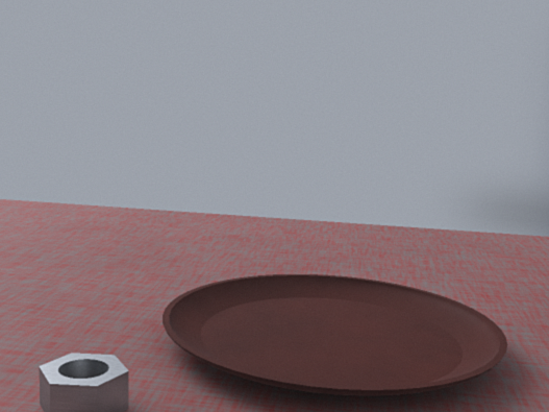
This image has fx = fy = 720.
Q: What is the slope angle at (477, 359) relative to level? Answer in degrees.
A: About 24 deg
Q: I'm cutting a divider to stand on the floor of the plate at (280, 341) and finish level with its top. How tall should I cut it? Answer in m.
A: About 0.010 m
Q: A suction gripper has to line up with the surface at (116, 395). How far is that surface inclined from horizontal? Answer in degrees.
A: About 90 deg
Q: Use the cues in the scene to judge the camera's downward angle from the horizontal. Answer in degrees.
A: About 10 deg
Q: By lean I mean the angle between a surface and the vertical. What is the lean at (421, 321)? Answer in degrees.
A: About 88 deg
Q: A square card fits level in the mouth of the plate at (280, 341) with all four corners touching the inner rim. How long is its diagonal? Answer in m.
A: About 0.170 m
